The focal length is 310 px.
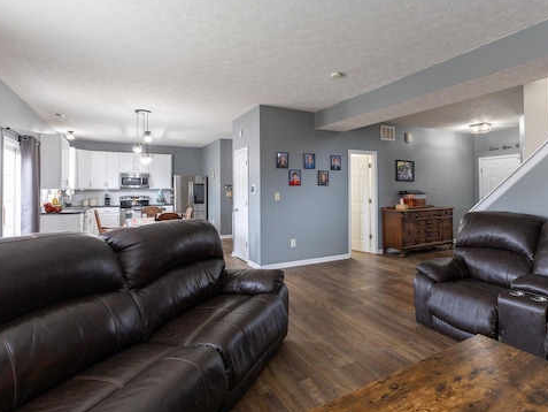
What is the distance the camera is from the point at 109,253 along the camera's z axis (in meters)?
1.95

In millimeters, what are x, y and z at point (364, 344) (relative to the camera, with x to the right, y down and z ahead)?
(764, 1147, 2523)

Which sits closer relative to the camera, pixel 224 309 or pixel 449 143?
pixel 224 309

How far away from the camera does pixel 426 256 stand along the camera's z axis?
18.9 ft

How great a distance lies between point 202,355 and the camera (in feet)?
5.23

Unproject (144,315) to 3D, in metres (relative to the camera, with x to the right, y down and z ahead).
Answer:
(-0.76, 0.65, 1.95)

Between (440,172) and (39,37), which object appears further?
(440,172)

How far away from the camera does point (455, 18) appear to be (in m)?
2.37

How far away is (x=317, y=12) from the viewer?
237 cm

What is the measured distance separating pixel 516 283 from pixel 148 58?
390 cm

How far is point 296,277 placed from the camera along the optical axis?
4.57 meters

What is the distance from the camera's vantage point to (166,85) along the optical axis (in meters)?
4.11

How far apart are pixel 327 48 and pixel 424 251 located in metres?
4.79

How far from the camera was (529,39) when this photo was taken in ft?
8.00

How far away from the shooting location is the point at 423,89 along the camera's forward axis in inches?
135

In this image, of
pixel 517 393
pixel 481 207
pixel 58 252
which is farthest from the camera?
pixel 481 207

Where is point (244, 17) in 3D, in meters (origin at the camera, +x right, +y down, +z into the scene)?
(-0.22, -1.50, 2.49)

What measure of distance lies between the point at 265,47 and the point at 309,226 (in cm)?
314

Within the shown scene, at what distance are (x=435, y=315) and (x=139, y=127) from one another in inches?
254

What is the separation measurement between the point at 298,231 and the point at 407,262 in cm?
201

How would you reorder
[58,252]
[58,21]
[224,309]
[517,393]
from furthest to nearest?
[58,21], [224,309], [58,252], [517,393]

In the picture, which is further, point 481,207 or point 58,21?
point 481,207

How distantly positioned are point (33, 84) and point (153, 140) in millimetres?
4346
